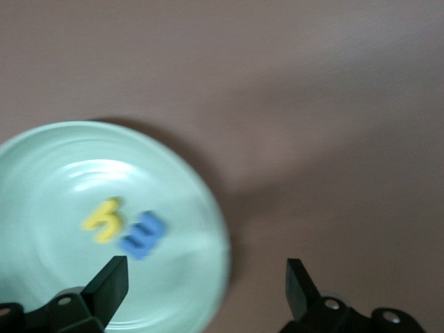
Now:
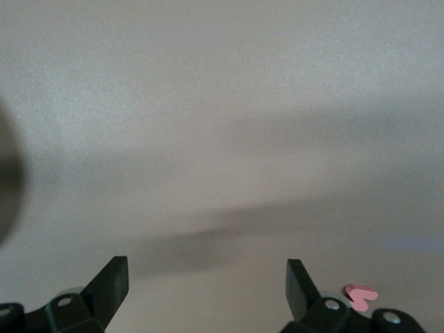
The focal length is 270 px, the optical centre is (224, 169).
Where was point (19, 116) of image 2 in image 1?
[231, 169]
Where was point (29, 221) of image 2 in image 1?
[249, 270]
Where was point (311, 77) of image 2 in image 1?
out of view
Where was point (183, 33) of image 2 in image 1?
[392, 48]
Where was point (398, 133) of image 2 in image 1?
out of view
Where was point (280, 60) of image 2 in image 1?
out of view
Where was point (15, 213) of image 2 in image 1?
[235, 265]
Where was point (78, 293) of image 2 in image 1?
on the gripper
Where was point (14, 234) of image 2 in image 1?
[236, 286]
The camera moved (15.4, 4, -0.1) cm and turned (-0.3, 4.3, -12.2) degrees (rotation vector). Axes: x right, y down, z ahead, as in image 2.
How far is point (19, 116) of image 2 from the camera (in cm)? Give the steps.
Same point in image 1: (231, 169)
Lens distortion: small
Corrected for the turn = (231, 169) rotated by (0.3, -4.3, 12.2) degrees = (211, 167)
Disparity in x = 211 − 19 = 192 px
Pixels from centre = 211 − 224 = -13 px
Depth = (focal length × move right − pixels from centre × move ahead) ÷ disparity = (270 × 15.4 − (-13) × (-0.1)) ÷ 192 = (4158 − 1.3) ÷ 192 = 4156.7 ÷ 192 = 21.6 cm
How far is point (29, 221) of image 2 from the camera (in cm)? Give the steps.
Same point in image 1: (249, 270)
Lens distortion: small
Corrected for the turn = (249, 270) rotated by (0.3, -4.3, 12.2) degrees = (207, 269)
Disparity in x = 207 − 29 = 178 px
Pixels from centre = 207 − 224 = -17 px
Depth = (focal length × move right − pixels from centre × move ahead) ÷ disparity = (270 × 15.4 − (-17) × (-0.1)) ÷ 178 = (4158 − 1.7) ÷ 178 = 4156.3 ÷ 178 = 23.4 cm
